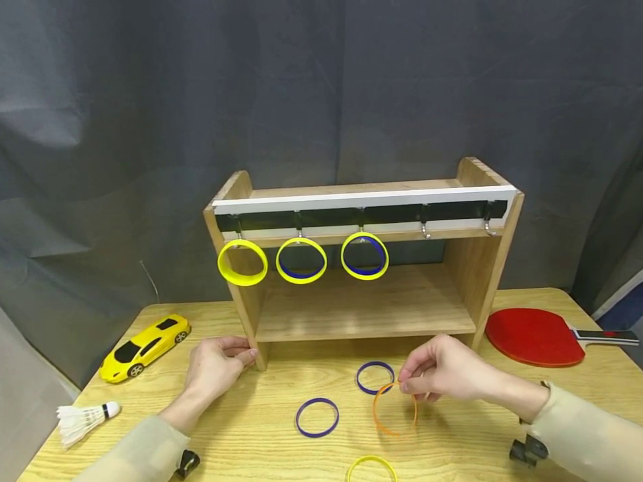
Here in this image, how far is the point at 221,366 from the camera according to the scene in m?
0.499

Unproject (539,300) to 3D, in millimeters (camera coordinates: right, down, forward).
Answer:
(476, 144, 696)

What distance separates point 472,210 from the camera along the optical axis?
41.8 centimetres

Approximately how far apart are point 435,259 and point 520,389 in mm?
351

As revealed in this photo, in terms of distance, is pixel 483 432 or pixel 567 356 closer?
pixel 483 432

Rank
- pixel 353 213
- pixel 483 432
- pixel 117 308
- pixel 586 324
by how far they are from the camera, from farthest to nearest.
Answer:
pixel 117 308, pixel 586 324, pixel 483 432, pixel 353 213

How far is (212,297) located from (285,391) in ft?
1.120

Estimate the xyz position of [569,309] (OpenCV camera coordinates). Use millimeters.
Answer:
(516, 157, 663)

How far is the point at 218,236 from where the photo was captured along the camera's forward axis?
1.434 ft

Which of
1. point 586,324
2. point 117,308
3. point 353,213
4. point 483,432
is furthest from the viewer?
point 117,308

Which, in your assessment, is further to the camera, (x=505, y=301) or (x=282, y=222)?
(x=505, y=301)

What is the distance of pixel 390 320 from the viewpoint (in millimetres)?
562

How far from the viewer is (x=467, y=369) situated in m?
0.390

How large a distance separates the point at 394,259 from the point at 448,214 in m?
0.273

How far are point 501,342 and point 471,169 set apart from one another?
1.200 ft

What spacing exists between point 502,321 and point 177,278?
702mm

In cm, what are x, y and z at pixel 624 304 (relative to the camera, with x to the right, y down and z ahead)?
(59.1, 13.8, 61.7)

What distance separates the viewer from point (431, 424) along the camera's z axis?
0.501 meters

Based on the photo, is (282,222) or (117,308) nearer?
(282,222)

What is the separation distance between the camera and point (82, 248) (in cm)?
58.4

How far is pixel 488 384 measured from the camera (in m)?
0.372

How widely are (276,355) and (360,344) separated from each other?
16.7 centimetres

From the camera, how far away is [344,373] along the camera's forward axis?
0.596 metres
